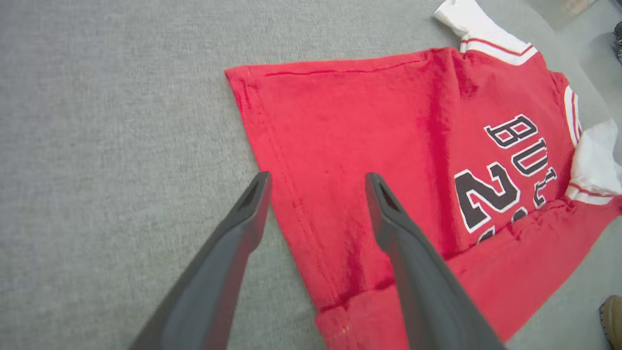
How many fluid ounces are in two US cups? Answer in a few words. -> 16 fluid ounces
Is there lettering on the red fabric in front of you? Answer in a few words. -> Yes, there is.
The surface at (134, 50) is how far from the camera? Answer in m. -> 0.155
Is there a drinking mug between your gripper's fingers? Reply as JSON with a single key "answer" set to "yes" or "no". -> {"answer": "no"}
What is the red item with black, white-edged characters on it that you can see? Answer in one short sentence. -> It is a red sports jersey.
The surface at (495, 238) is how far from the garment at (369, 145)? Answer in m. -> 0.125
